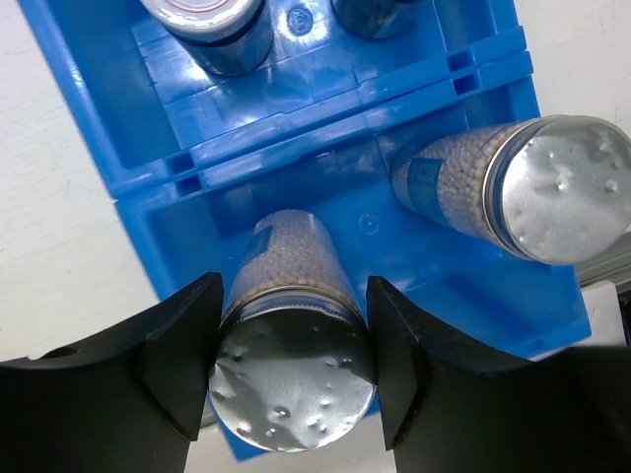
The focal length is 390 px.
### Which is nearer in depth, the spot at pixel (110,104) or the spot at pixel (325,379)?
The spot at pixel (325,379).

### In terms of distance to the camera, which is greater: the spot at pixel (166,248) or the spot at pixel (314,207)?
The spot at pixel (314,207).

### the camera and the spot at pixel (165,106) more than 600 millimeters apart?
No.

### Determine whether the spot at pixel (403,139) is located at a distance greater than 100 millimeters from the camera.
Yes.

